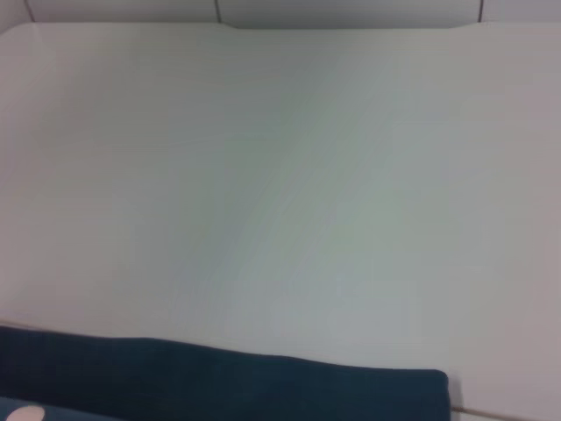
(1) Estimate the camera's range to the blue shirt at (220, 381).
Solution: about 35.7 cm
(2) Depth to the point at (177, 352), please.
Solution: about 37.9 cm
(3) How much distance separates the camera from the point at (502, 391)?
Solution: about 32.9 cm
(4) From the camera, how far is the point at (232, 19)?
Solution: about 83.0 cm
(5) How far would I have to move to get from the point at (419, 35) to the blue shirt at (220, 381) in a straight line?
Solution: about 56.3 cm
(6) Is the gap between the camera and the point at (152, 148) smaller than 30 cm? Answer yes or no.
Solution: no
